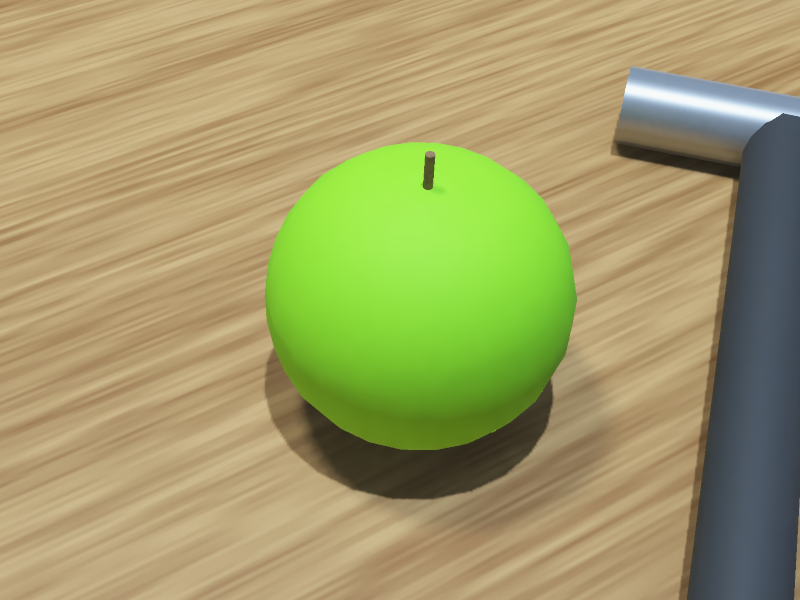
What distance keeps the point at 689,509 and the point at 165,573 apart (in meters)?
0.138

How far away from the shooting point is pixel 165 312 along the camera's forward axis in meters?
0.378

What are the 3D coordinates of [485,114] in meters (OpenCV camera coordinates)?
(0.031, -0.067, 0.452)

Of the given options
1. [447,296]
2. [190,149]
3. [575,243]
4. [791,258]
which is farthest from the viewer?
[190,149]

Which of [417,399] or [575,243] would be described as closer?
[417,399]

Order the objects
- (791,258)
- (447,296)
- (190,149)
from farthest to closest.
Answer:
(190,149), (791,258), (447,296)

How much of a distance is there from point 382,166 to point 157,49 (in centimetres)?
19.1

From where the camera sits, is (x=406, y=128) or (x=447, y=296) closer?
(x=447, y=296)

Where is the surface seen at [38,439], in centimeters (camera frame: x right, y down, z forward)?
(-9.9, 3.8, 34.2)

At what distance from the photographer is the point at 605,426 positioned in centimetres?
35.3

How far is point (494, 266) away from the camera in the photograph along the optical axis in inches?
11.71

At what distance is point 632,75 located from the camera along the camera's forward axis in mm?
427

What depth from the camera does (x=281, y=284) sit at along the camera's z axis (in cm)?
31.2

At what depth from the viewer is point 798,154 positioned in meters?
0.402

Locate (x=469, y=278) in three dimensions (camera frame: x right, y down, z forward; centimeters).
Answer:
(1.6, -0.5, 29.5)

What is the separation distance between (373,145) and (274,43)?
72 mm

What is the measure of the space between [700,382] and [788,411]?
0.041 m

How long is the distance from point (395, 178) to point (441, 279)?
1.24 inches

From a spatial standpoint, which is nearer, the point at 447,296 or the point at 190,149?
the point at 447,296

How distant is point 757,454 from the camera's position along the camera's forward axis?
31.6cm

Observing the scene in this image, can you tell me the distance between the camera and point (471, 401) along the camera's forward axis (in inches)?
11.97

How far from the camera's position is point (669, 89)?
1.388ft

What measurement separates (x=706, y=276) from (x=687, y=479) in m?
0.082
